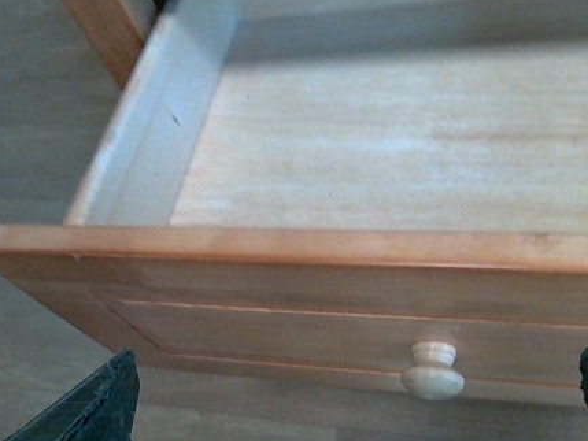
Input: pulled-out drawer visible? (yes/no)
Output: Yes
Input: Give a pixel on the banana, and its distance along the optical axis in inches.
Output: Not found
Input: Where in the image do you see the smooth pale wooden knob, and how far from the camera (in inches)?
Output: [433, 369], 8.4 in
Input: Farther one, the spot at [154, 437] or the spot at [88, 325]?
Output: spot at [154, 437]
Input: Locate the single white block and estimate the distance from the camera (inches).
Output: No single white block in view
